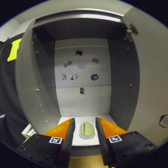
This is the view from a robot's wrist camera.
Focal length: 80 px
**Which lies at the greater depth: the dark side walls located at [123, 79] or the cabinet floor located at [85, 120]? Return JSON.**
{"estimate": "cabinet floor"}

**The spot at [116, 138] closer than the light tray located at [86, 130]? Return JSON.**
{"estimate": true}

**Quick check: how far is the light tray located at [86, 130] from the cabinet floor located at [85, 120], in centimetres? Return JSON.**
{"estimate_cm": 14.2}

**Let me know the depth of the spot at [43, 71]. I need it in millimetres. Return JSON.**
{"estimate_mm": 302}

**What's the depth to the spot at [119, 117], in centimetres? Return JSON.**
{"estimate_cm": 33.6}

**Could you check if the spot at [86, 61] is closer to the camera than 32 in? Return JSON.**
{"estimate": true}

